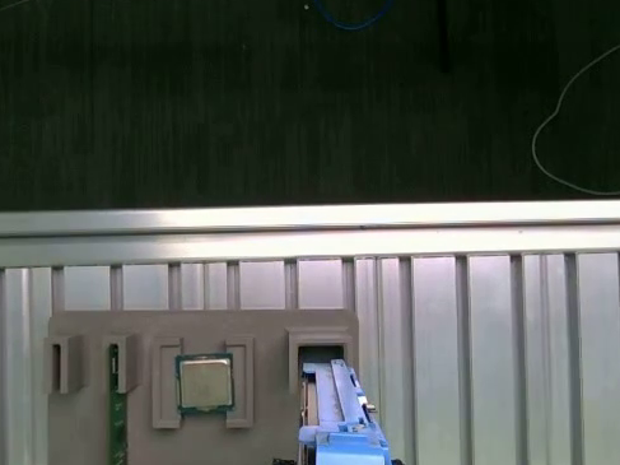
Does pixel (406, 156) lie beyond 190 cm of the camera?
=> no
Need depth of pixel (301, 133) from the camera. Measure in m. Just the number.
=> 1.158
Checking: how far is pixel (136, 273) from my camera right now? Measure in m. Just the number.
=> 0.342
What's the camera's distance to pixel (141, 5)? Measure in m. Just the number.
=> 1.171
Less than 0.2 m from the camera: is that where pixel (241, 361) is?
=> no
